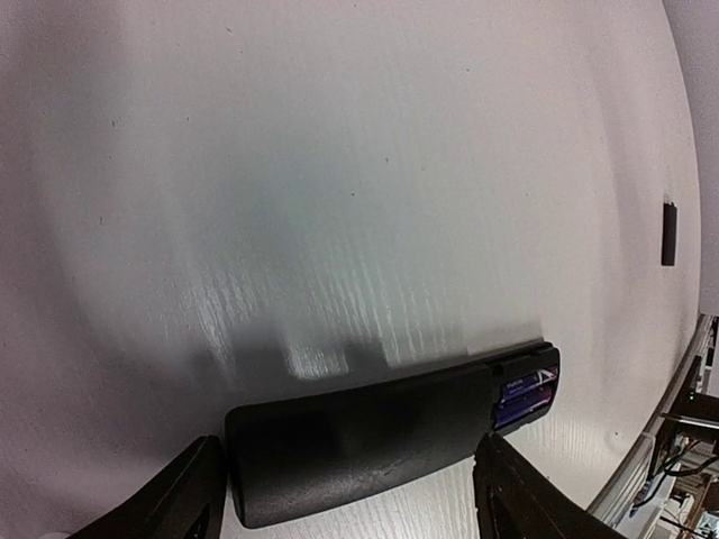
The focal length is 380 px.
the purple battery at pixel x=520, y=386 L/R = right
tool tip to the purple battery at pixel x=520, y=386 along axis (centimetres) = 4.5
